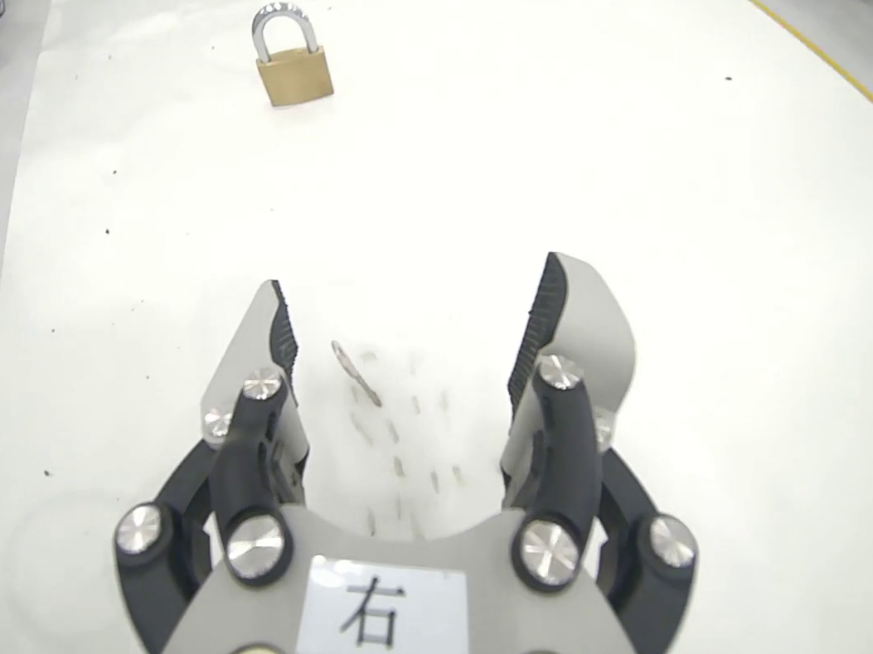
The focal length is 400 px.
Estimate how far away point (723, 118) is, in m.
0.252
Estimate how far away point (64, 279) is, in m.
0.220
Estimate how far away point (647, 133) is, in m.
0.248
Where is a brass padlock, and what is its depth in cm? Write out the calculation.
Pixel: (292, 74)
Edge pixels: (276, 2), (301, 103)
Size in pixels = √((301 − 276)² + (103 − 2)²) = 104 px
Real size ≈ 6.1 cm
Depth = focal length × real size / size in pixels = 400 × 6.1 / 104 = 23.5 cm
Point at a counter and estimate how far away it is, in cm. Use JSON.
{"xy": [516, 109], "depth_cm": 26.2}
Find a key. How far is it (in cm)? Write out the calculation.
Pixel: (353, 371)
Edge pixels: (331, 343), (379, 407)
Size in pixels = √((379 − 331)² + (407 − 343)²) = 80 px
Real size ≈ 3.8 cm
Depth = focal length × real size / size in pixels = 400 × 3.8 / 80 = 19.0 cm
